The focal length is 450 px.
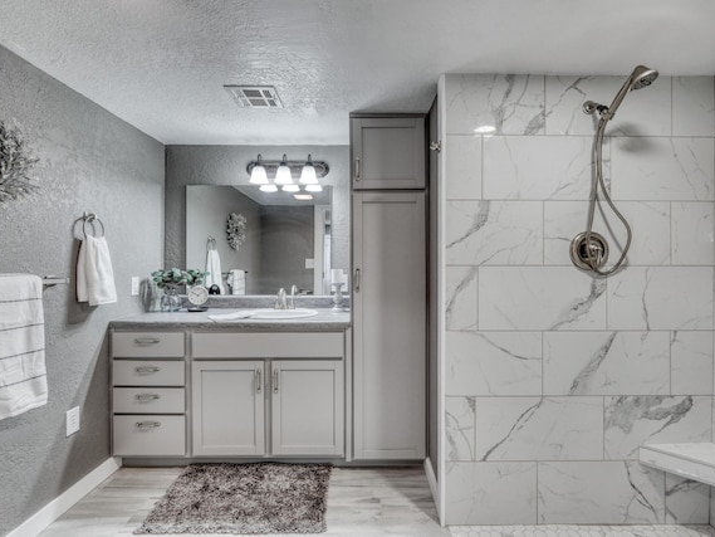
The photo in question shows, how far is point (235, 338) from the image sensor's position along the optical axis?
2711 mm

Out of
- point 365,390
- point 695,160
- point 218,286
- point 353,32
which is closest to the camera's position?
point 353,32

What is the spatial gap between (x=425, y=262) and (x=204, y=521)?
1.77 metres

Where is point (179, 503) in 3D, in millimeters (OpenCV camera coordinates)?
(-917, 1210, 2361)

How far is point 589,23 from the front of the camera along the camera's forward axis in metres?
1.69

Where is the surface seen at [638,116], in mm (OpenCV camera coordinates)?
(1335, -720, 2121)

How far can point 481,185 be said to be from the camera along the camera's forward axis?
214cm

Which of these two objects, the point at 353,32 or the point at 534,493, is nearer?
the point at 353,32

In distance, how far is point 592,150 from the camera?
2.12 meters

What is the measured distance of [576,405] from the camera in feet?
6.99

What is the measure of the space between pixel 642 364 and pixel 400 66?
180cm

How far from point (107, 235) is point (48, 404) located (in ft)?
3.22

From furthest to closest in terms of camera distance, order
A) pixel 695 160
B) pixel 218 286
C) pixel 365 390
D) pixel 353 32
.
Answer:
pixel 218 286
pixel 365 390
pixel 695 160
pixel 353 32

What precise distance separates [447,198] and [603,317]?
0.93m

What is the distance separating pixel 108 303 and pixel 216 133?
1296 millimetres

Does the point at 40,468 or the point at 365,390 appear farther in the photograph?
the point at 365,390

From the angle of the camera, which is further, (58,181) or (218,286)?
(218,286)

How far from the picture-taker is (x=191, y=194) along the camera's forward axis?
3.43 metres

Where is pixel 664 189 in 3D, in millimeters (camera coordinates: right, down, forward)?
(1448, -374, 2110)

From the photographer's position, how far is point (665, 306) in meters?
2.11

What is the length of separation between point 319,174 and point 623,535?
9.05 ft

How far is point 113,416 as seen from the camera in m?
2.74

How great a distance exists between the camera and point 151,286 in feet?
10.7
